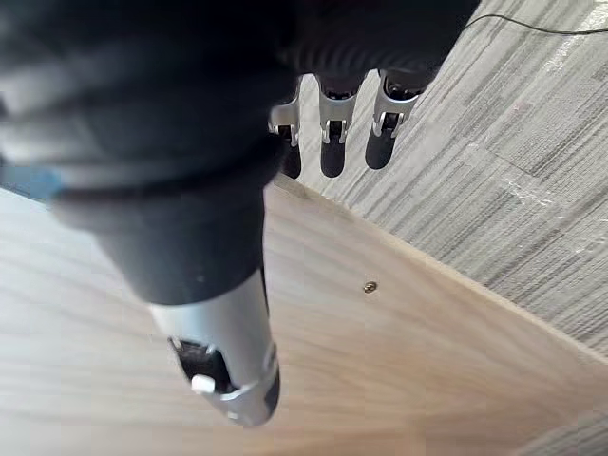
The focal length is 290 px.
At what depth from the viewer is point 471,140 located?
868 mm

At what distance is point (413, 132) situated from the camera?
3.516ft

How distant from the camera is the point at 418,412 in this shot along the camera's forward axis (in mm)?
299

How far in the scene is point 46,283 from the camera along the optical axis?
0.127 meters

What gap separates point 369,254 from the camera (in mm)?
162

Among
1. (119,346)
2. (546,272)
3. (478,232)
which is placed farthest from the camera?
(478,232)

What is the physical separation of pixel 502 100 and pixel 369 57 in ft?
3.374

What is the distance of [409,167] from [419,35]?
1066 millimetres

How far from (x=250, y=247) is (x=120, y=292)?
112mm

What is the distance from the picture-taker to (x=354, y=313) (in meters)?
0.184

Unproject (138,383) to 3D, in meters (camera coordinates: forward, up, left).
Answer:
(0.178, -0.090, 0.098)

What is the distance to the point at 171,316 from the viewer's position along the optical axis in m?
0.063

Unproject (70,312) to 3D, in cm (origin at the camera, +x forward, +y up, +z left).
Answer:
(13.8, -3.5, 10.9)

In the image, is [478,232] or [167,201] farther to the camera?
[478,232]

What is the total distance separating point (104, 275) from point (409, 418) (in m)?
0.319

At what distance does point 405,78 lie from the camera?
0.116m

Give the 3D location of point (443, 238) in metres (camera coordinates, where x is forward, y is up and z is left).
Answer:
(0.839, 0.000, -0.428)

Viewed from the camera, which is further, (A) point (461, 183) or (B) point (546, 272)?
(A) point (461, 183)

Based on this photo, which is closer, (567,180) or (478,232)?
(567,180)

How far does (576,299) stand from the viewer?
55.0 cm

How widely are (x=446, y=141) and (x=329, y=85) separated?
971 millimetres

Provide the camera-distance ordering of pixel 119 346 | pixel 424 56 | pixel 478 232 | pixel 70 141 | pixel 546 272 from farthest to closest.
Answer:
pixel 478 232 → pixel 546 272 → pixel 119 346 → pixel 424 56 → pixel 70 141

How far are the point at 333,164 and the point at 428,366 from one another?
18.8cm
